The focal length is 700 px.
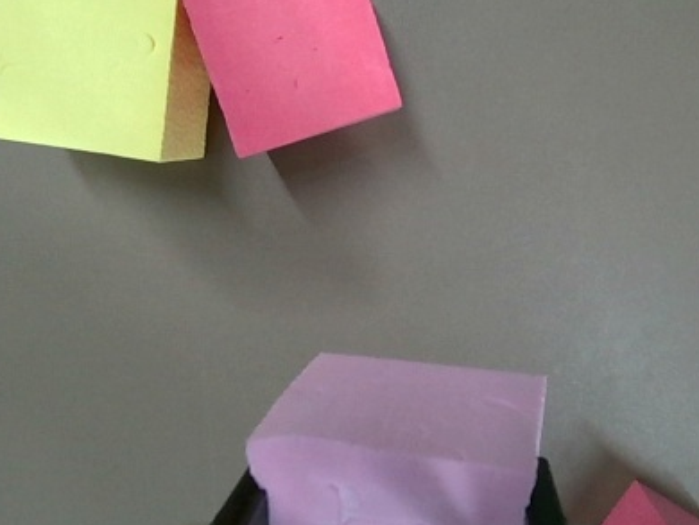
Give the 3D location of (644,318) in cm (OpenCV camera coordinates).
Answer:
(14.1, 2.7, 31.7)

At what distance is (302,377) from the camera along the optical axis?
0.550 ft

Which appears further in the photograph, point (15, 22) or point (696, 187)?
point (696, 187)

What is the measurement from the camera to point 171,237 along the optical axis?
32.1 cm

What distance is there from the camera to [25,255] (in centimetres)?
32.6

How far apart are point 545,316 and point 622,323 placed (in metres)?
0.038

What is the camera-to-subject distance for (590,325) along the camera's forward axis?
319 millimetres

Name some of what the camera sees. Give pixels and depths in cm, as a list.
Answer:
- red block [294,42]: 24.3 cm
- pink block [393,515]: 13.6 cm
- yellow block [88,60]: 24.8 cm

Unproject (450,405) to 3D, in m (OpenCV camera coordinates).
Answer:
(0.023, 0.032, 0.154)

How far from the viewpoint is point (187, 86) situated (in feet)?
0.889

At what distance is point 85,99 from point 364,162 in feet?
0.375

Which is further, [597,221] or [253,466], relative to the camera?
[597,221]

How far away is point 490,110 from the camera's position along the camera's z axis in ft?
0.991

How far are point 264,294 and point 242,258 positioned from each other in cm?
1.9

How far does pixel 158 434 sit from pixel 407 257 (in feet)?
0.472

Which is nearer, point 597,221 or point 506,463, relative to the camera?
point 506,463

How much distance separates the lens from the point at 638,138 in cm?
30.1

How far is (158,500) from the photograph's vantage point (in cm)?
34.7
